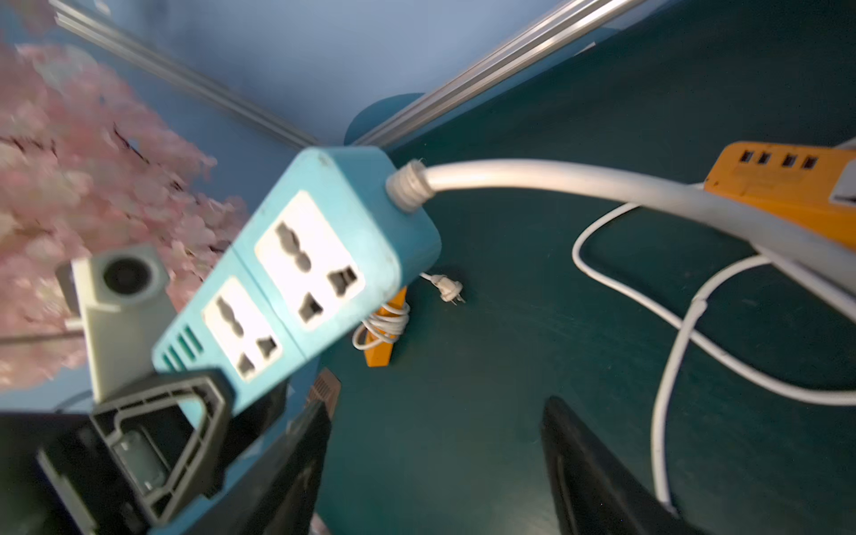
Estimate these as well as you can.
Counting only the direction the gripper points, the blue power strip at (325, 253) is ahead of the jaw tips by 0.8 inches.
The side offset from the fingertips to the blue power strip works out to 1.3 inches left.
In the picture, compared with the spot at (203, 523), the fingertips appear higher.
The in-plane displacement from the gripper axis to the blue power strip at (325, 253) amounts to 1.3 inches left and 1.8 inches up.
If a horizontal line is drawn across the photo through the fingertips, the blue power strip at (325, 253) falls above it.
